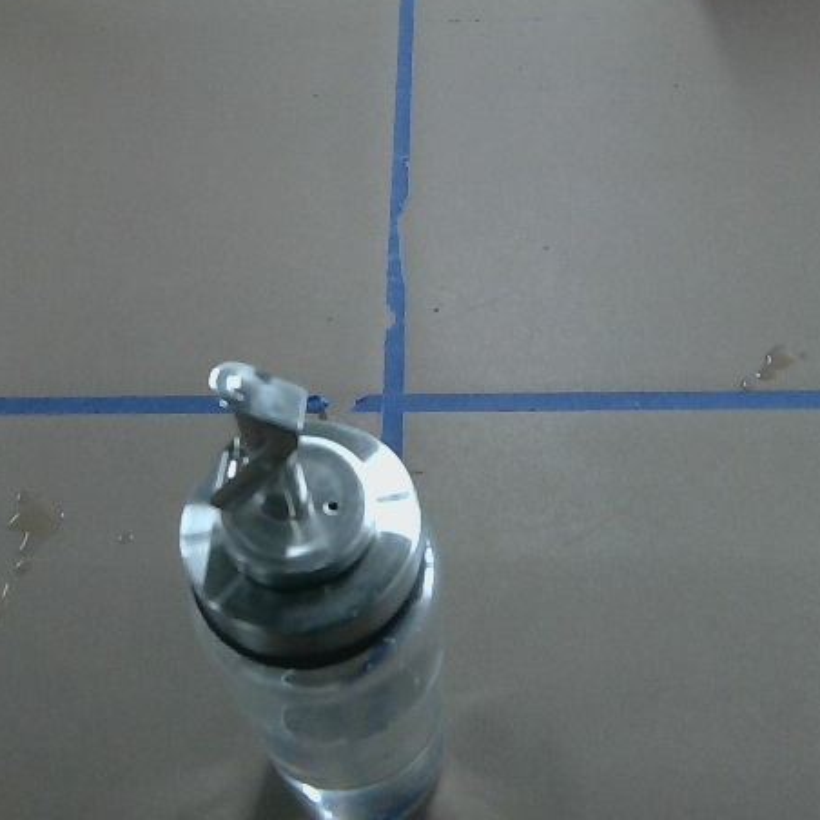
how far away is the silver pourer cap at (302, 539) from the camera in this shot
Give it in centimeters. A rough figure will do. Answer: About 17 cm.
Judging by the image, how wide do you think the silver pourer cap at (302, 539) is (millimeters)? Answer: About 50 mm.
